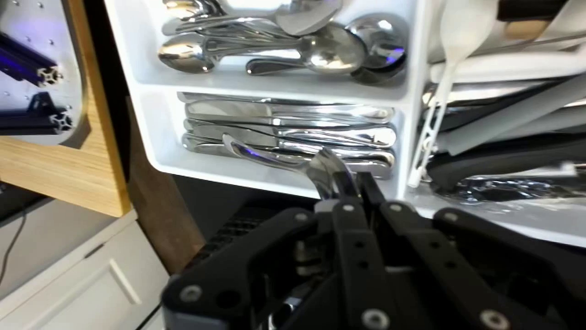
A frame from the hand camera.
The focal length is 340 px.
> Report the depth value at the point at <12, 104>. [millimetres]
481
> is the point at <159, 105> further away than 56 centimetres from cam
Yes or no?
no
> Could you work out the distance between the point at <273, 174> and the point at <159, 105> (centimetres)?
15.0
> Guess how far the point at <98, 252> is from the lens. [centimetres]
162.8
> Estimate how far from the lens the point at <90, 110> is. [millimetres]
442
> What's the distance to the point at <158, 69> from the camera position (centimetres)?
35.6
